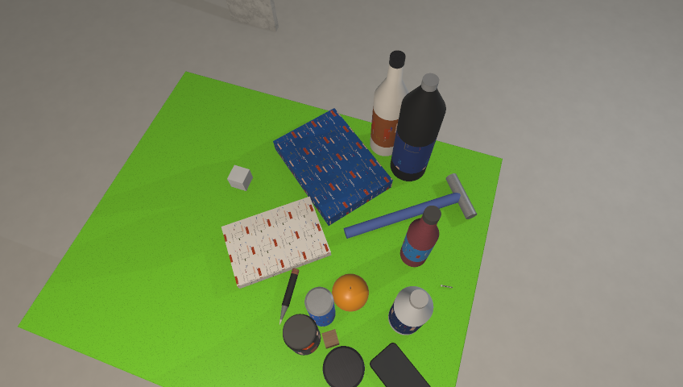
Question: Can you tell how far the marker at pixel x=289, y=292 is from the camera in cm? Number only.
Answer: 87

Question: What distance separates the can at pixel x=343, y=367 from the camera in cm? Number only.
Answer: 72

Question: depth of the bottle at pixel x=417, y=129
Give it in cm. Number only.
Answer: 81

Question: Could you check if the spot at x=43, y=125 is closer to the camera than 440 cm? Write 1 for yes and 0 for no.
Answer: 1

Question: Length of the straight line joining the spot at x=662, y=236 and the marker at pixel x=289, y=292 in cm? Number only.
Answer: 154

